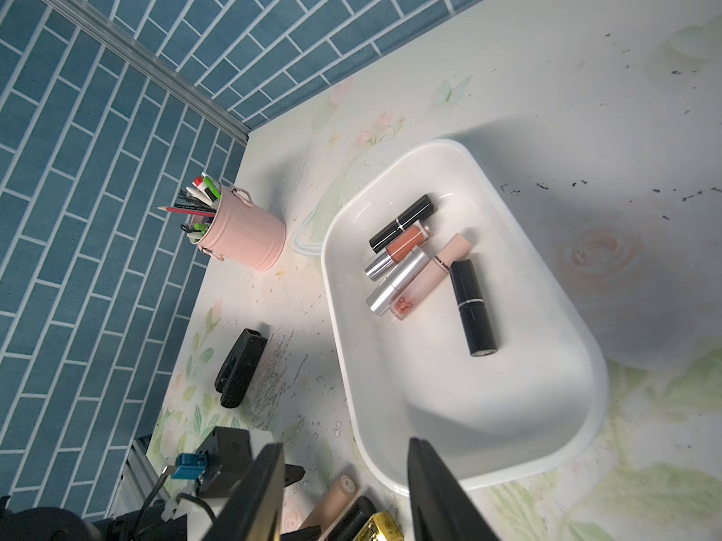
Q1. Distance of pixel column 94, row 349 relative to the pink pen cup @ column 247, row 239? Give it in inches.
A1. Best guess: 17.1 in.

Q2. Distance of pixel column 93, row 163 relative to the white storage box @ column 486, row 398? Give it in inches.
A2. Best guess: 30.1 in.

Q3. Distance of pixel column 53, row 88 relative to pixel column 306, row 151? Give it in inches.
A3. Best guess: 18.9 in.

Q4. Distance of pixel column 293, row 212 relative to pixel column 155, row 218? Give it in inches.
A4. Best guess: 14.9 in.

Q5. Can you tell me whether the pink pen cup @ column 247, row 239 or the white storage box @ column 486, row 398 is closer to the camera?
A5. The white storage box, it seems.

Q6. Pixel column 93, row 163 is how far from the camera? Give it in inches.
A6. Approximately 22.3 in.

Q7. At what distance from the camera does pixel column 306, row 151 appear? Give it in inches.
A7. 21.3 in, roughly.

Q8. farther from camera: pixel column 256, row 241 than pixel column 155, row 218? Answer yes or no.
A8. No.

